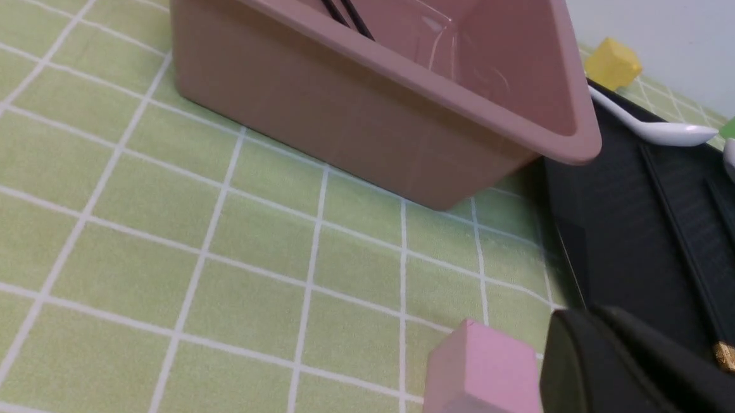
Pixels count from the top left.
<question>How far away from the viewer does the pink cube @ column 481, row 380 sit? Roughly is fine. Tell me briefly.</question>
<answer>The camera sees the pink cube @ column 481, row 380 at a depth of 22 cm.</answer>
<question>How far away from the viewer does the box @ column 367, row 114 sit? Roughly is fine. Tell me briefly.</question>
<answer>The camera sees the box @ column 367, row 114 at a depth of 26 cm.</answer>
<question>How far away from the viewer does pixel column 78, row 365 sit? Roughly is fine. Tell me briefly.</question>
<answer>The camera sees pixel column 78, row 365 at a depth of 19 cm.</answer>
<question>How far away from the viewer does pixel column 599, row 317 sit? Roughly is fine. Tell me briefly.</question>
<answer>The camera sees pixel column 599, row 317 at a depth of 11 cm.</answer>
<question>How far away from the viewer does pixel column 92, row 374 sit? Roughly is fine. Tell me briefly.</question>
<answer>The camera sees pixel column 92, row 374 at a depth of 19 cm.</answer>
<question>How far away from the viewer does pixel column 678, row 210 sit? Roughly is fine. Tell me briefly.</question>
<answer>The camera sees pixel column 678, row 210 at a depth of 45 cm.</answer>
